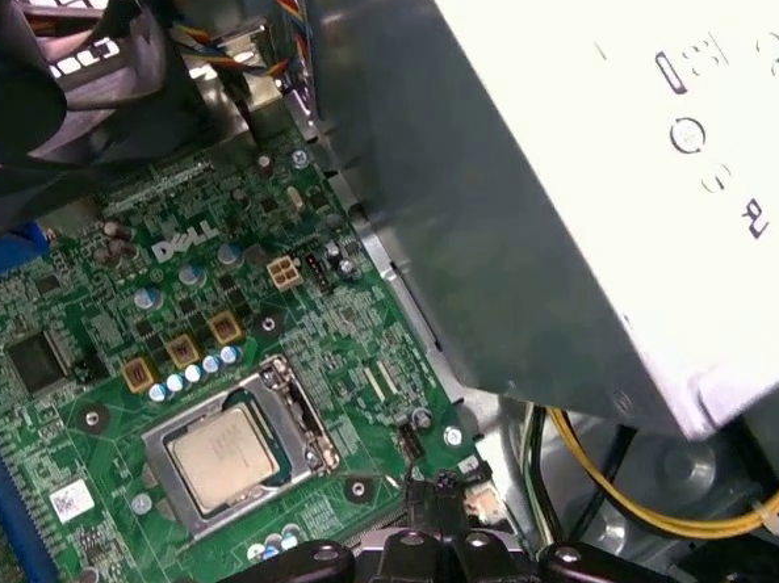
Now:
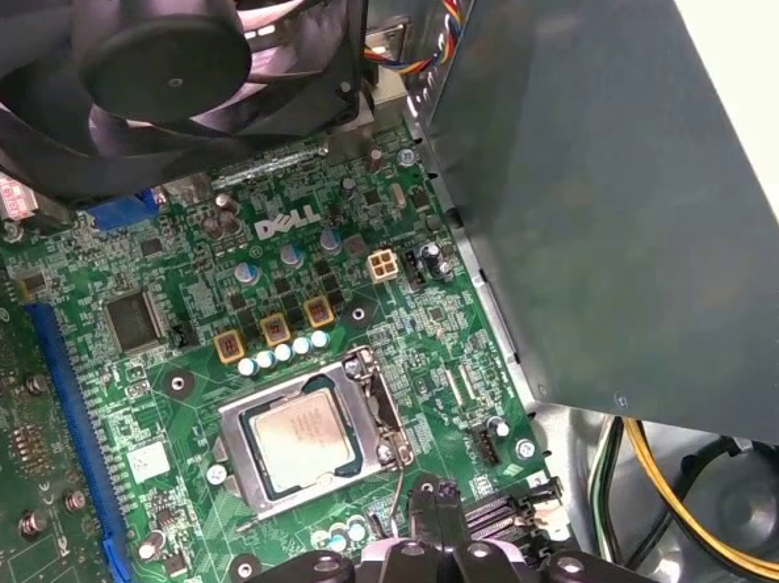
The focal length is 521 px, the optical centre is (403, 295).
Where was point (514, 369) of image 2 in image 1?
[435, 358]
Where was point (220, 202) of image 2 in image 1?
[108, 231]
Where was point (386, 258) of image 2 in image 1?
[286, 264]
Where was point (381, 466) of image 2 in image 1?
[312, 472]
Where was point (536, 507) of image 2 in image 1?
[467, 493]
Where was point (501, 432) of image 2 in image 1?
[423, 424]
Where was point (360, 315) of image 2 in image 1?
[271, 325]
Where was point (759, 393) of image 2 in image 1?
[590, 373]
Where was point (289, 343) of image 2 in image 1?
[199, 363]
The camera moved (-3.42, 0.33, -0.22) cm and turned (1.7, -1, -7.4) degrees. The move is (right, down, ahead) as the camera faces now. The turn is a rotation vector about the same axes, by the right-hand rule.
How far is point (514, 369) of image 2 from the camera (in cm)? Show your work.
In image 1: (435, 358)
Lens distortion: small
With the camera's turn undone = (435, 358) rotated by (-1.7, 1, 7.4) degrees = (435, 378)
Shift in x = 435 - 514 = -79 px
Pixels from centre = 435 - 403 = 32 px
Depth = (focal length * move right - pixels from centre * move ahead) / shift = (521 * (-3.42) - 32 * (-0.22)) / (-79) = (-1781.82 - (-7.04)) / (-79) = -1774.78 / (-79) = 22.5 cm
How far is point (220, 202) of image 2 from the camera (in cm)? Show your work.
In image 1: (108, 231)
Lens distortion: small
With the camera's turn undone = (108, 231) rotated by (-1.7, 1, 7.4) degrees = (131, 211)
Shift in x = 131 - 220 = -89 px
Pixels from centre = 131 - 403 = -272 px
Depth = (focal length * move right - pixels from centre * move ahead) / shift = (521 * (-3.42) - (-272) * (-0.22)) / (-89) = (-1781.82 - 59.84) / (-89) = -1841.66 / (-89) = 20.7 cm
